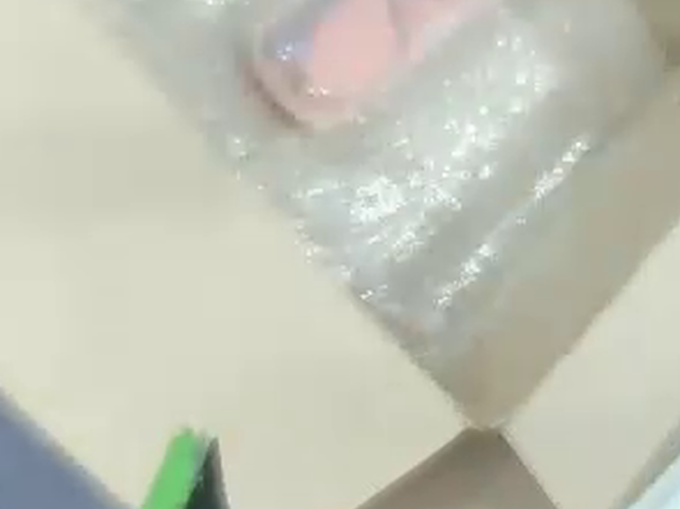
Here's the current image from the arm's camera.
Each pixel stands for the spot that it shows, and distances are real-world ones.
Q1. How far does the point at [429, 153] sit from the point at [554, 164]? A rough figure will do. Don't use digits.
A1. seven centimetres

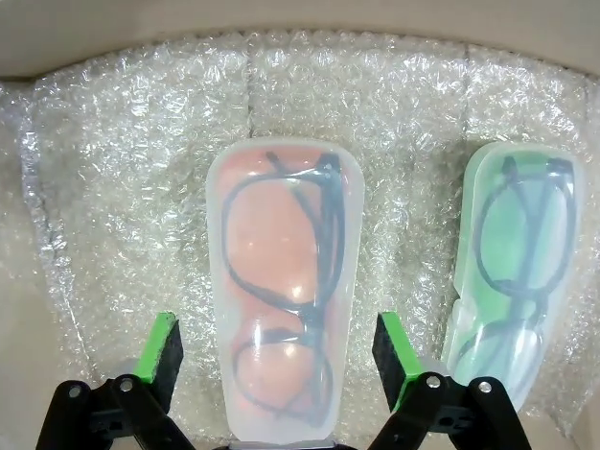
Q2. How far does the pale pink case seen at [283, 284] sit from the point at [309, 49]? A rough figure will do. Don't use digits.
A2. ten centimetres

